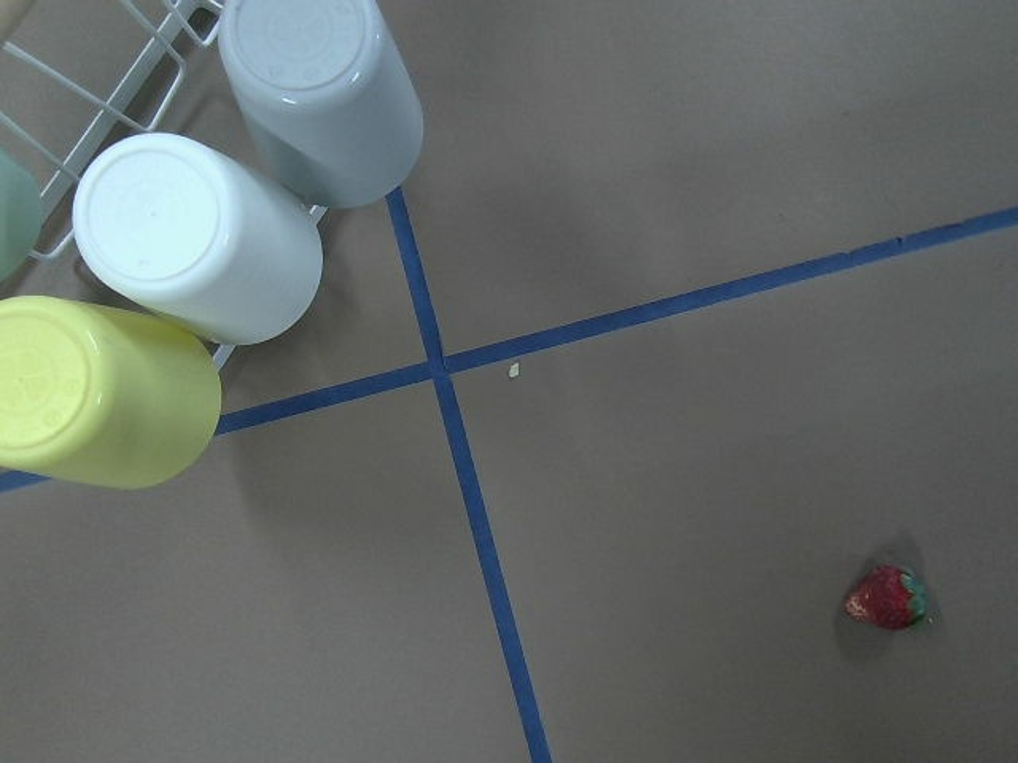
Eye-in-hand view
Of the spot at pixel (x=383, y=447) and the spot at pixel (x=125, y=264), the spot at pixel (x=383, y=447) is lower.
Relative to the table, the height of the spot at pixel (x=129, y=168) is 15.4 centimetres.
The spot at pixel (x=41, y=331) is 15.6 centimetres above the table.
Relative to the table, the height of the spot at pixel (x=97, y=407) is 15.1 centimetres.
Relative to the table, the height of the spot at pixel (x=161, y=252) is 15.4 centimetres.
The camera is 39.6 centimetres above the table.
